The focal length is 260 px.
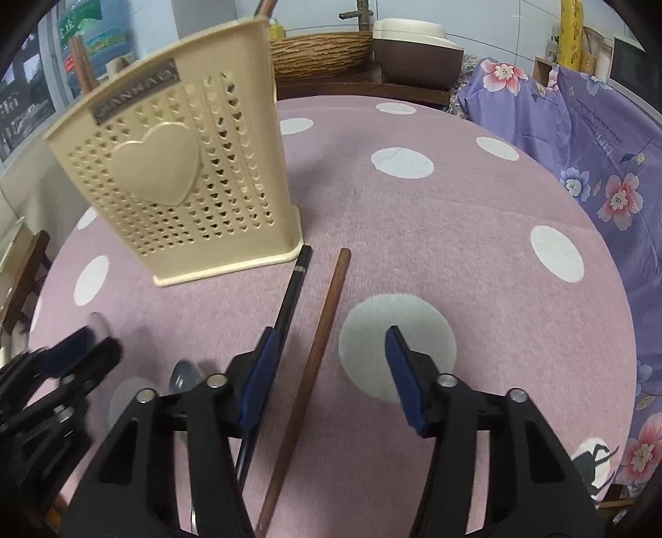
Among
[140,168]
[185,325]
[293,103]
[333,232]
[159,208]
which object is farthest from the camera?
[293,103]

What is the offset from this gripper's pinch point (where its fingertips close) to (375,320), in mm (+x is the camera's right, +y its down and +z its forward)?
(26, -4, 21)

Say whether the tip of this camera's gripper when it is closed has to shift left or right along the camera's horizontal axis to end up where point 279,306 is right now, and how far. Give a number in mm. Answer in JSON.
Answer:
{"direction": "left", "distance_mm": 35}

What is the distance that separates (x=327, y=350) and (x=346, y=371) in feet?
0.055

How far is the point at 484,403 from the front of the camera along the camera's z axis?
6.3 centimetres

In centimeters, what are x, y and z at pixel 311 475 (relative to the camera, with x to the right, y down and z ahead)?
(-1.0, 10.7, 9.8)

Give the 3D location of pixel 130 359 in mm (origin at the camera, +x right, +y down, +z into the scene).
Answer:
(-152, 70, 138)

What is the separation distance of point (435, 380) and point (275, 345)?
2.76 inches

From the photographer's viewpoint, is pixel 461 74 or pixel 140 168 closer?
pixel 140 168

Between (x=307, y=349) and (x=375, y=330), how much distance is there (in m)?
0.042

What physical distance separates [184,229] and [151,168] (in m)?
0.049

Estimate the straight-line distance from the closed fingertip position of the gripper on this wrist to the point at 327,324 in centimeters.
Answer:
2.0

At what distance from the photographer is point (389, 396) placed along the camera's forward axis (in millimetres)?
122

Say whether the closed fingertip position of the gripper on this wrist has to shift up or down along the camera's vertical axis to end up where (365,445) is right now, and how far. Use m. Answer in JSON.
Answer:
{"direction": "down", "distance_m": 0.055}

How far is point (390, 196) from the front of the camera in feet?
0.718

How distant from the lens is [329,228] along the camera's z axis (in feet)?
0.654

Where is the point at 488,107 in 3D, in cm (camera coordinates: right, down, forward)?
(38.3, -39.0, 44.1)

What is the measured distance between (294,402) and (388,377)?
0.175 ft

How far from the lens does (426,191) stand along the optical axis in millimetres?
222

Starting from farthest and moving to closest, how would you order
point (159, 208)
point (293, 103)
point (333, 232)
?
point (293, 103) → point (333, 232) → point (159, 208)

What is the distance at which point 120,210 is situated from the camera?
0.115 meters

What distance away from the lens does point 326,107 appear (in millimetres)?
385

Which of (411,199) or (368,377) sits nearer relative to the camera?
(368,377)

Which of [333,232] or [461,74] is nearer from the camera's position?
[333,232]

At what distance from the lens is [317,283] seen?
6.68 inches

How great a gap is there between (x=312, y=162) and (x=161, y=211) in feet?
0.594

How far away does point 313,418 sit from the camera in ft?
0.385
